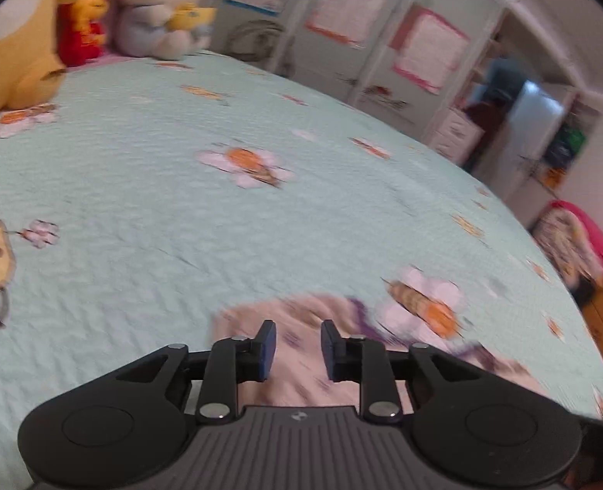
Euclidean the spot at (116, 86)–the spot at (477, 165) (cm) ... 330
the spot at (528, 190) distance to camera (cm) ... 214
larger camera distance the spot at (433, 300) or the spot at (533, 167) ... spot at (533, 167)
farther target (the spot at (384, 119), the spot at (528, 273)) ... spot at (384, 119)
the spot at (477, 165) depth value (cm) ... 269
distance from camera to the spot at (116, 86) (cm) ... 45
